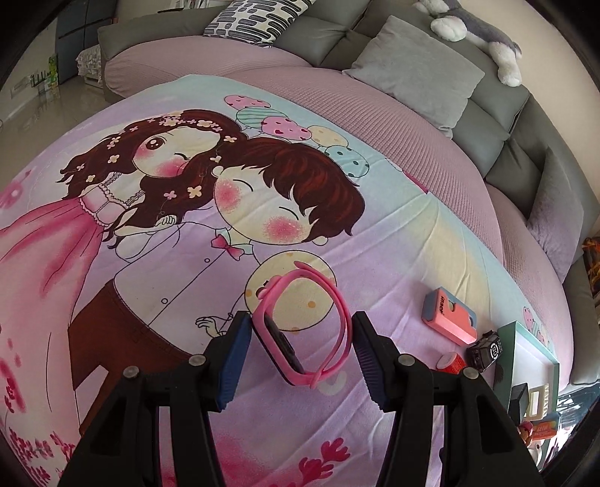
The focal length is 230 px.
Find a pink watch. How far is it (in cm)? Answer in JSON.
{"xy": [273, 340], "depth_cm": 11.0}
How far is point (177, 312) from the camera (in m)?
0.129
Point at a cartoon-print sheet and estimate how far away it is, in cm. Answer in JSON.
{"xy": [153, 224], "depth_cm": 15.0}
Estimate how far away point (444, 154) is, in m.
0.424
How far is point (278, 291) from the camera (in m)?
0.125
